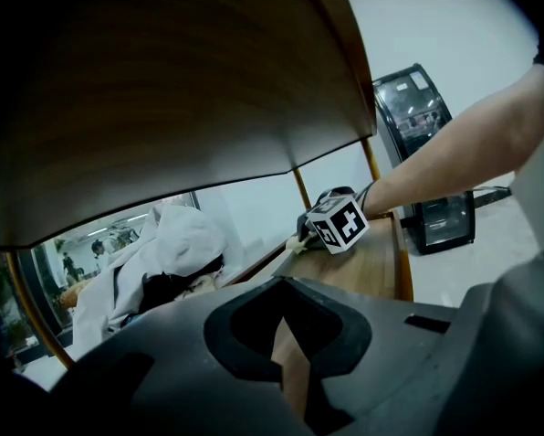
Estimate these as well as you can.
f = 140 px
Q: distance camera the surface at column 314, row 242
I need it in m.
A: Around 0.332m.
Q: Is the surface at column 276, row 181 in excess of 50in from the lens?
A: Nope.
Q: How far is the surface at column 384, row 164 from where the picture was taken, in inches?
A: Roughly 32.5in.
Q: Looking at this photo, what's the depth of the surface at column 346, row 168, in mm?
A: Approximately 982mm.
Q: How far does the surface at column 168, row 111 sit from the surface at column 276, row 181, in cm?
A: I'd say 65.2cm.
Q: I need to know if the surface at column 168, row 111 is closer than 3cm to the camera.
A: Nope.
